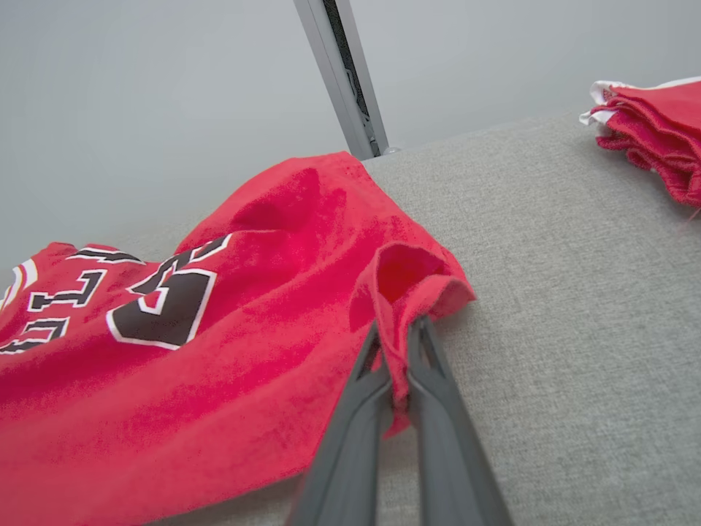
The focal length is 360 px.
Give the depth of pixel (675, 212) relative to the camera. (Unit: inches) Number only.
6.7
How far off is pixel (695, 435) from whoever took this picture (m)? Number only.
0.101
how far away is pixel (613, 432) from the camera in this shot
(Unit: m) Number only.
0.111
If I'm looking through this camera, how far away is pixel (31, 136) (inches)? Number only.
26.2
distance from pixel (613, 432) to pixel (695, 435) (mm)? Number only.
26
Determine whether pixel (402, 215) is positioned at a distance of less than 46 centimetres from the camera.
yep
